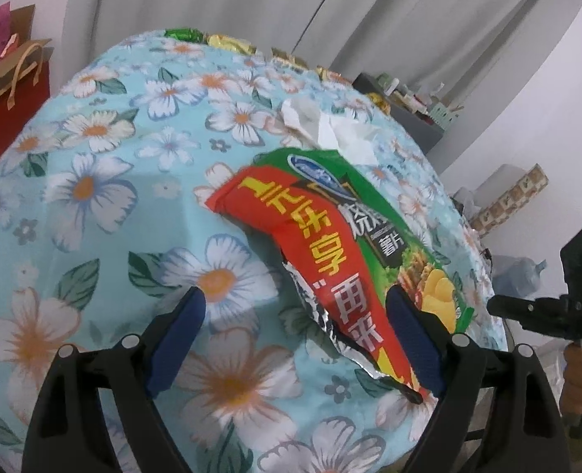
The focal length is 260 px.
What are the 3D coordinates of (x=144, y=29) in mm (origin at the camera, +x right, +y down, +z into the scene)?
(-593, -805, 628)

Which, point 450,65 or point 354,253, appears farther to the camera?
point 450,65

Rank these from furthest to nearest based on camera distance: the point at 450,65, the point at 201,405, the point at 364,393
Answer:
the point at 450,65, the point at 364,393, the point at 201,405

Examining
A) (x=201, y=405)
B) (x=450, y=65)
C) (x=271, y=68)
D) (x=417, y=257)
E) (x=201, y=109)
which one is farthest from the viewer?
(x=450, y=65)

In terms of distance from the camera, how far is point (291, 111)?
26.7cm

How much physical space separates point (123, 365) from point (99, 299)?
5.9cm

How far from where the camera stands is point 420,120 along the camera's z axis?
1.109 meters

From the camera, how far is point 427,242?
0.253 meters

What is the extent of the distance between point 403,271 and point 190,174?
15.7cm

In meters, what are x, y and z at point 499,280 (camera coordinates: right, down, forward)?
(1.396, 0.321, 1.268)

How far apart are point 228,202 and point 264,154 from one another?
0.082 m

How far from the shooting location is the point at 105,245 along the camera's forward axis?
0.110 meters

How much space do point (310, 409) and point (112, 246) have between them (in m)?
0.135

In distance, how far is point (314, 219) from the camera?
0.436ft

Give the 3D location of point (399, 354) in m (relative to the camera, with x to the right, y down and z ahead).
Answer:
(0.060, 0.067, 0.123)

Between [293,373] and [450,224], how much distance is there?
1.033 ft

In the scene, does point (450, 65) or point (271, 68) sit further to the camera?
point (450, 65)

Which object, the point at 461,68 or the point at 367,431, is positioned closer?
the point at 367,431

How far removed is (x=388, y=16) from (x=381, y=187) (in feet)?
3.556

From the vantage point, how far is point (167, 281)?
0.387 feet

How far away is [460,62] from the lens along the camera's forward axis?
3.462 feet

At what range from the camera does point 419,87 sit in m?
1.218

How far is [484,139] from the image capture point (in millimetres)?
1158
